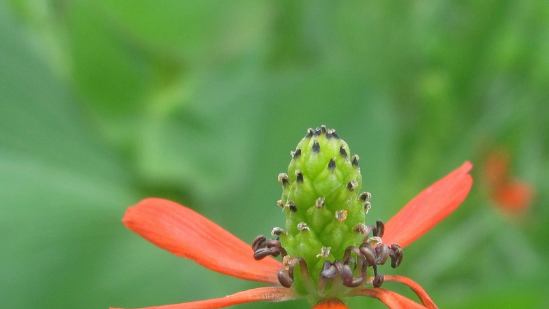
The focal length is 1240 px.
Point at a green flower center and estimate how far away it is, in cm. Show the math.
Position in the image: (325, 221)
Edge pixels: (314, 129), (334, 294)
Size in pixels = sqrt((334 - 314)^2 + (294 - 129)^2) = 166 px
True size ≈ 1.1 cm
Depth = focal length * true size / size in pixels = 1240 * 1.1 / 166 = 8.2 cm
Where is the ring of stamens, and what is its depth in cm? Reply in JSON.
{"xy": [335, 268], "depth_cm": 7.8}
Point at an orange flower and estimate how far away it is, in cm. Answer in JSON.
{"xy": [329, 308], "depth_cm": 7.2}
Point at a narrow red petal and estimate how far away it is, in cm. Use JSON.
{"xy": [217, 302], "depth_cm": 6.7}
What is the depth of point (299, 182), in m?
0.082
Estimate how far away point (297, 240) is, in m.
0.082
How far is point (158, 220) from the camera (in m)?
0.073
